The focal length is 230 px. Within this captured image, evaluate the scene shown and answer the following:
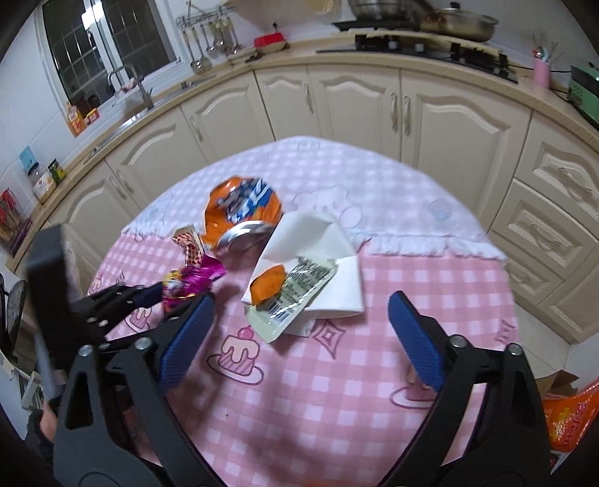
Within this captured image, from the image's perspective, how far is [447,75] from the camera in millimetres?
413

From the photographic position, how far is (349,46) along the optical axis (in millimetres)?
729

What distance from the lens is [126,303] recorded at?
154mm

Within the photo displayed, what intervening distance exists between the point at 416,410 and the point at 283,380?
103mm

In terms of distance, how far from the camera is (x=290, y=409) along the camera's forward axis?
0.435ft

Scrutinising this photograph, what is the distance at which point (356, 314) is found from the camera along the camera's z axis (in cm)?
16.0

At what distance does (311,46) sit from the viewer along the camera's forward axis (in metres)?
1.089

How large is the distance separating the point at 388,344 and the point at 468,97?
0.635 metres

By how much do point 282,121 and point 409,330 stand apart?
1.235 m

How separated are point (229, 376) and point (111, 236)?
1.151m

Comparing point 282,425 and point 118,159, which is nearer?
point 282,425

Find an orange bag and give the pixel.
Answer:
(569,419)

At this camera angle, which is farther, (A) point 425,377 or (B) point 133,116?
(B) point 133,116

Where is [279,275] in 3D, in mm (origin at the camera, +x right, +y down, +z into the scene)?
(-17, 34, 175)

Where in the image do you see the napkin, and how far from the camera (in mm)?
(311,236), 190 mm

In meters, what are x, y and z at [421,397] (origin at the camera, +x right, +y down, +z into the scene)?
(0.085, 0.118, 0.116)

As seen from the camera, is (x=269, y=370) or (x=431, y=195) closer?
(x=269, y=370)

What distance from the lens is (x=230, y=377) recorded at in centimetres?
15.6

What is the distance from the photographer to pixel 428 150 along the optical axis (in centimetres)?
64.3
